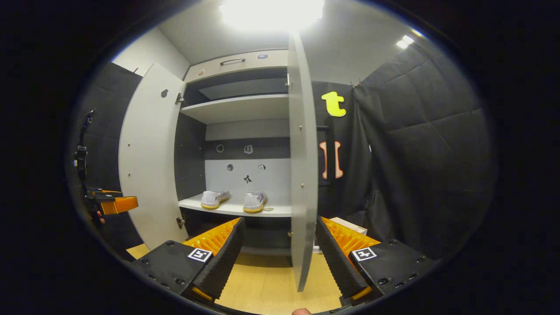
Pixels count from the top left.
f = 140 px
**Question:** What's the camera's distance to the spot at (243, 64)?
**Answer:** 42.7 cm

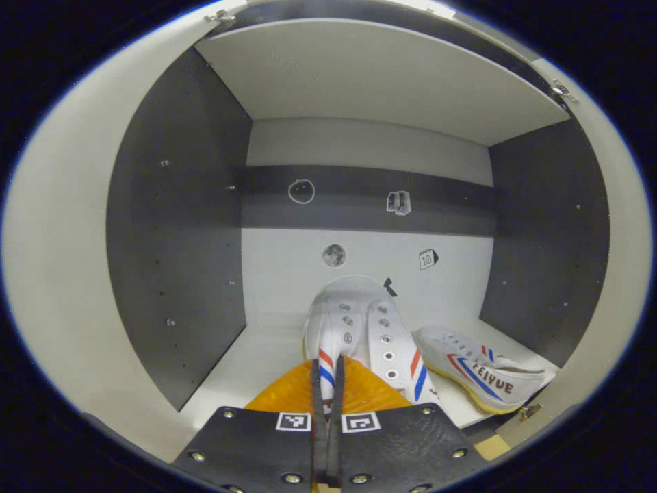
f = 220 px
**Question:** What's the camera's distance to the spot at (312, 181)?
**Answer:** 24.1 cm

